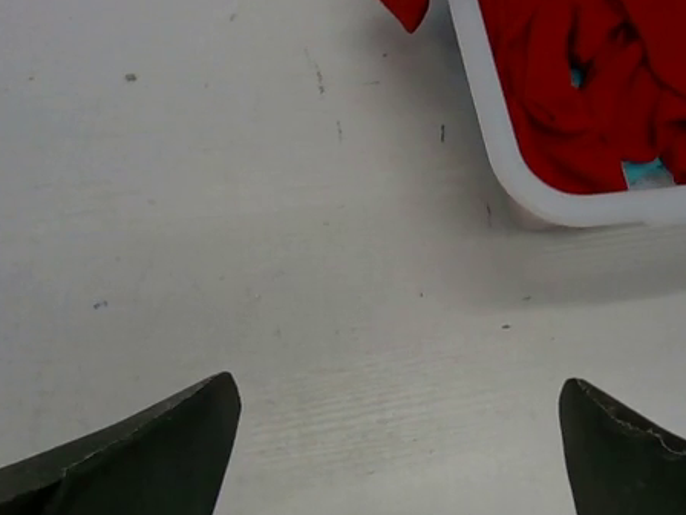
Operator: Going by the picture, should the white lattice basket near (666, 203) be shifted right or left to make it more off-centre?
Robot: Right
Operator: Because of the white lattice basket near (666, 203), which side of the frame is the risky lane, left or right?
Robot: Right
